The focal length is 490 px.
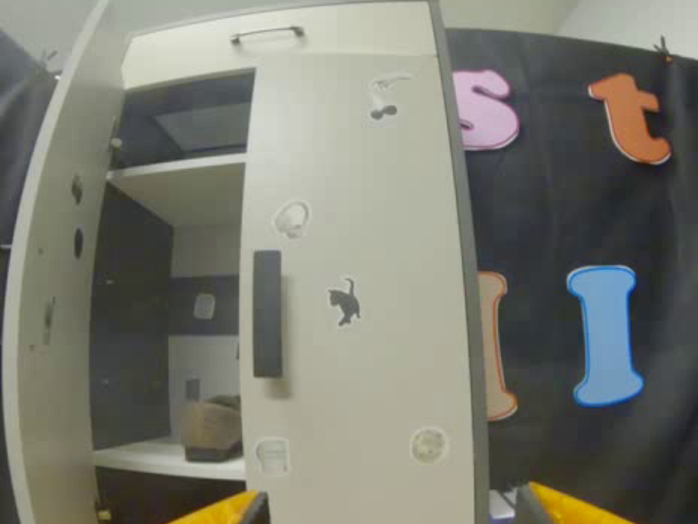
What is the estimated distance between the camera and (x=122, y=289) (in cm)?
68.1

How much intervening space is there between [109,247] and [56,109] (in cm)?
25.2

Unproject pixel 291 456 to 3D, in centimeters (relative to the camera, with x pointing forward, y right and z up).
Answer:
(49.6, -6.8, -24.5)

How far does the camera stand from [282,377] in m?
0.519

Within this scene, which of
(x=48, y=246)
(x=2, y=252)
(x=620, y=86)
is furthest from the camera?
(x=620, y=86)

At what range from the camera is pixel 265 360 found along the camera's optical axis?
0.505 metres

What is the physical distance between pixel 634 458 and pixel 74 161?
3.709 feet

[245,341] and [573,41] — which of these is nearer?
[245,341]

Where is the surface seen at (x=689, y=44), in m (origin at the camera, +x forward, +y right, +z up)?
(1.072, 1.028, 0.802)

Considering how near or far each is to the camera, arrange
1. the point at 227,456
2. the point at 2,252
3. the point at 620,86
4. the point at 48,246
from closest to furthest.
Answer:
the point at 48,246 → the point at 227,456 → the point at 2,252 → the point at 620,86

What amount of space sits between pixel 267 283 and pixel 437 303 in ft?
0.628

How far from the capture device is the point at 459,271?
1.766 ft

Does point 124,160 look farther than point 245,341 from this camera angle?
Yes

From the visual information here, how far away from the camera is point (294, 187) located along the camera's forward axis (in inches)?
22.94

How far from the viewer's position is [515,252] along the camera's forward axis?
0.899m

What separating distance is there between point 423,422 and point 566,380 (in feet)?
1.593

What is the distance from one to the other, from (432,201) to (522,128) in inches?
21.14

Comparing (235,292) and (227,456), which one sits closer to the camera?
(227,456)

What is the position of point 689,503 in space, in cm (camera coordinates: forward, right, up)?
(73.8, 75.0, -59.7)

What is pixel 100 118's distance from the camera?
0.586 meters

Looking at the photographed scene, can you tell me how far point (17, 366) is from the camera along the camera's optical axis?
0.375m

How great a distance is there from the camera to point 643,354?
32.74 inches

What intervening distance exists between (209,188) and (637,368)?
34.95 inches
